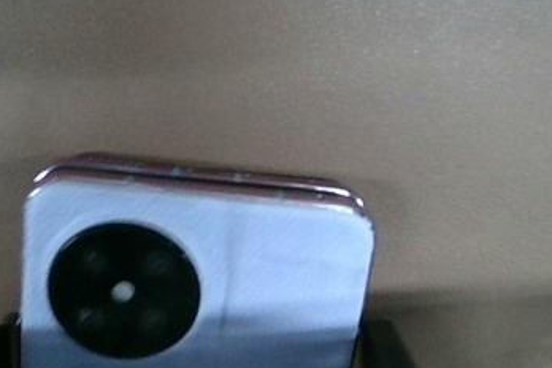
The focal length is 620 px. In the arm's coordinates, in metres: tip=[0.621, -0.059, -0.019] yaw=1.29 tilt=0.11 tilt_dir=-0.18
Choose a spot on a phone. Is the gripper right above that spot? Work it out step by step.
Phone: pixel (194, 295)
Spot straight below the gripper: (187, 335)
Gap right in the image ≈ 0.004 m
Gap up in the image ≈ 0.026 m
Image right, in the arm's axes = (cos(yaw), sin(yaw)) = (cos(1.29), sin(1.29)) = (0.277, 0.961)
Image up, in the arm's axes = (-sin(yaw), cos(yaw)) = (-0.961, 0.277)
Move = gap right × image right + gap up × image up = 0.004 × (0.277, 0.961) + 0.026 × (-0.961, 0.277) = (-0.024, 0.011) m
Goal = tip + move = (0.621, -0.059) + (-0.024, 0.011) = (0.597, -0.048) m
Distance to move = √((-0.024)² + 0.011²) = 0.026 m
Lined up (within 0.02 m)? 0.026 ≥ 0.02, so no
